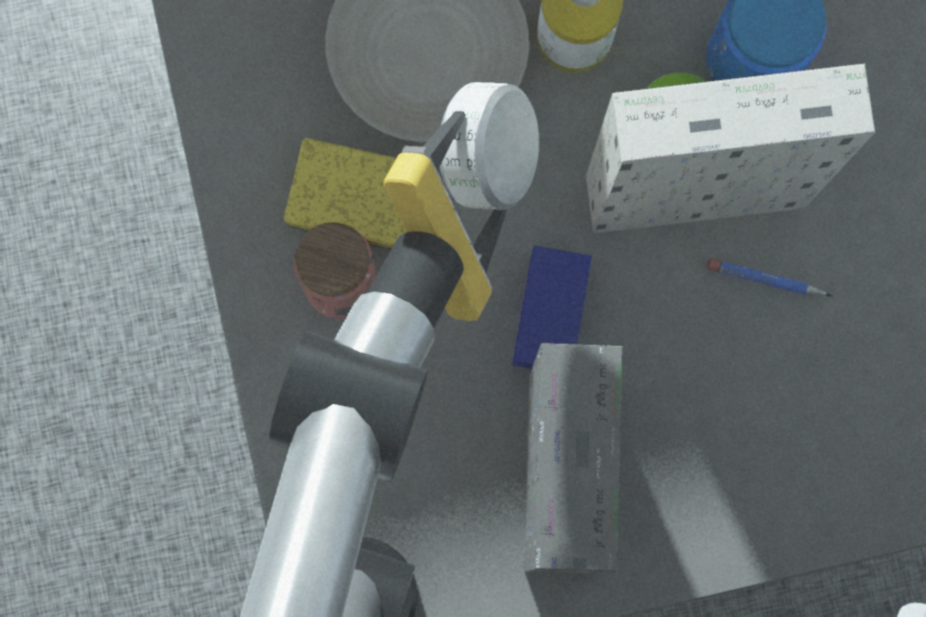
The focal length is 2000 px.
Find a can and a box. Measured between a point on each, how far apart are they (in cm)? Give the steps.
Can: at (491, 147), depth ≈ 133.1 cm
Box: at (574, 460), depth ≈ 146.3 cm
Difference in the image plane ≈ 22.7 cm
Depth difference = 146.3 − 133.1 = 13.2 cm
Distance = √(difference in the image plane² + depth difference²) = √(22.7² + 13.2²) = 26.3 cm
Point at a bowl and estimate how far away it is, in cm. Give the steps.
Position in the image: (421, 57)
Opposite edges: (329, 70), (524, 70)
Span in the image = 524 − 329 = 195 px
Actual span ≈ 16.5 cm
Distance = focal length × actual span ÷ span in the image = 2000 × 16.5 ÷ 195 = 169.2 cm
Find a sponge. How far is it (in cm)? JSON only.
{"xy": [343, 192], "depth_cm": 169.1}
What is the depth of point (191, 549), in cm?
237.8
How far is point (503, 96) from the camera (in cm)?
134.0
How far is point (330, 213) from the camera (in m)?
1.69
